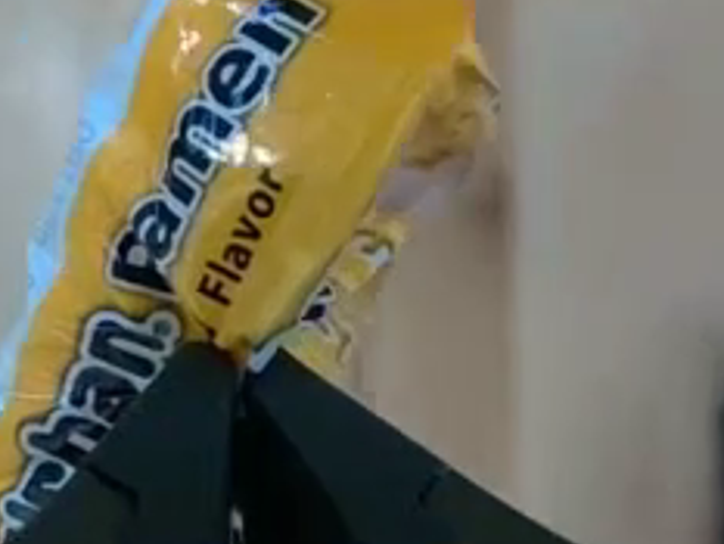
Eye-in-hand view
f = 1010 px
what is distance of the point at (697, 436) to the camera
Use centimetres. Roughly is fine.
Looks like 33 cm.

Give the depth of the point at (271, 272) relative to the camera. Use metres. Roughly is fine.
It's about 0.10 m away.

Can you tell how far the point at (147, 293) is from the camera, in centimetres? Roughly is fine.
10 cm, roughly.

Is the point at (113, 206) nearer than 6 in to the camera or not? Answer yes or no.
yes

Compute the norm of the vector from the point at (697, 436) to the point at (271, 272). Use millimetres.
About 258 mm apart.

